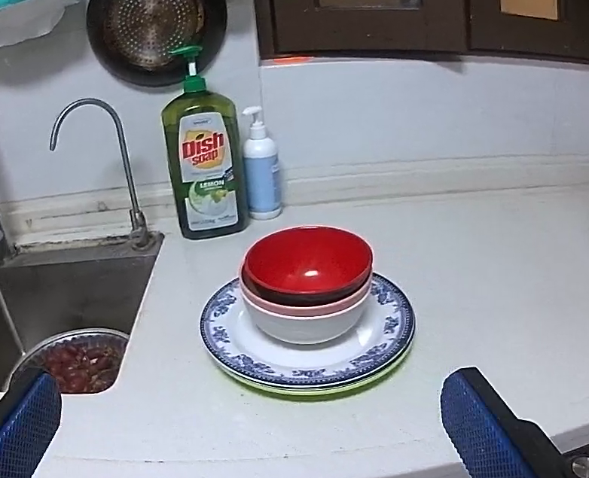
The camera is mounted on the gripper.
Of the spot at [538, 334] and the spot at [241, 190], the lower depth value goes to the spot at [538, 334].
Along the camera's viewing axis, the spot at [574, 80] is 0.78 meters out.
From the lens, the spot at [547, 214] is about 0.73 meters away.
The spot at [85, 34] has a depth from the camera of 0.66 meters.
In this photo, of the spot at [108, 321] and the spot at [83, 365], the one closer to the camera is the spot at [83, 365].
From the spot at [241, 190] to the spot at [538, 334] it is 0.47 meters.
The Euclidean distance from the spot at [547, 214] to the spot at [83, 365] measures 0.81 meters.
